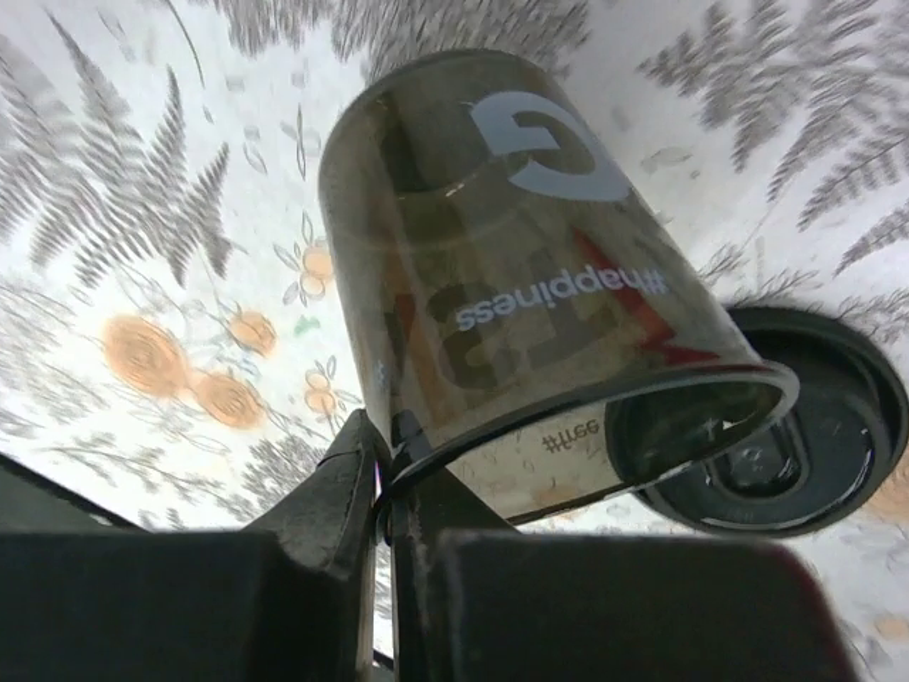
| end effector to the lid axial | 11 millimetres |
| left or right the lid | right |
